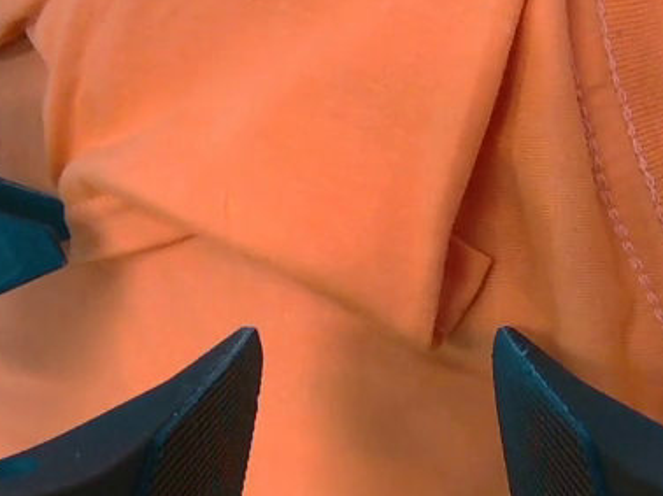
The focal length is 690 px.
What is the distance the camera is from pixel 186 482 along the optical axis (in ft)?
0.316

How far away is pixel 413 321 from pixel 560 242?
3.6 cm

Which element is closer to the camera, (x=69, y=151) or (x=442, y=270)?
(x=442, y=270)

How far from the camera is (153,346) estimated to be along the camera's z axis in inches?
8.70

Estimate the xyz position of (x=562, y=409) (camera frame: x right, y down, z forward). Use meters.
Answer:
(0.033, 0.023, 0.095)

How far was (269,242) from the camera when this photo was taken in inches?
6.66

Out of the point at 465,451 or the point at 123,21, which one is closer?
the point at 465,451

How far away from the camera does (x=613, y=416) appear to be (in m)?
0.092

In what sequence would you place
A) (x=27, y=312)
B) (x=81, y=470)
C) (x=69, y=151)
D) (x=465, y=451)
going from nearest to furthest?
1. (x=81, y=470)
2. (x=465, y=451)
3. (x=69, y=151)
4. (x=27, y=312)

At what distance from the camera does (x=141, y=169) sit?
196 mm

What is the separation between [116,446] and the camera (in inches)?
3.38

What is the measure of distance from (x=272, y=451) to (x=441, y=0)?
0.414 feet

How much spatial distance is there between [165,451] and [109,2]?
15.4cm

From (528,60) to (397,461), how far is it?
0.326ft

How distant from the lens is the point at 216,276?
0.667 ft

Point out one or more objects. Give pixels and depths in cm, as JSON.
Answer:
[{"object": "ribbed collar", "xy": [644, 90], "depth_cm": 12.8}]

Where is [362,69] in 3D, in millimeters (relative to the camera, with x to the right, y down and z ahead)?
(7, -40, 155)

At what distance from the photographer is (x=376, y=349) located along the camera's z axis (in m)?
0.171
